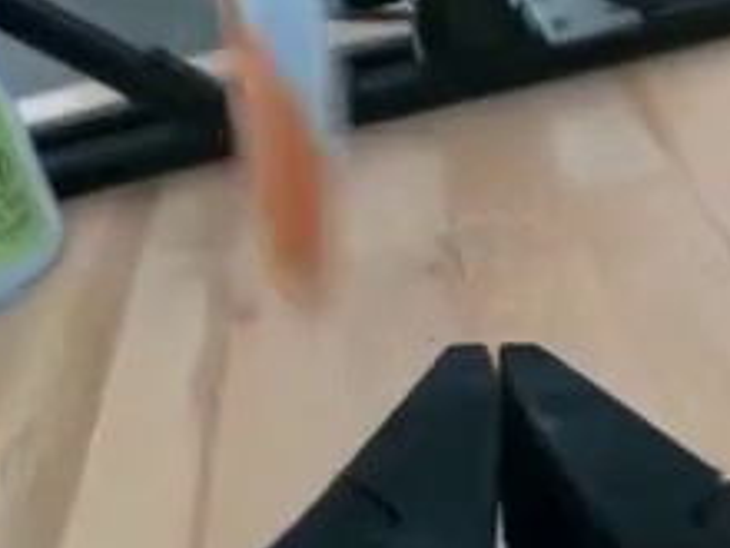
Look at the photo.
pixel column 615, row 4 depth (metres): 0.544
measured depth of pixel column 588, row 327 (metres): 0.365
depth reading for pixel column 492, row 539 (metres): 0.067
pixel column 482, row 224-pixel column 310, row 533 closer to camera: pixel column 310, row 533
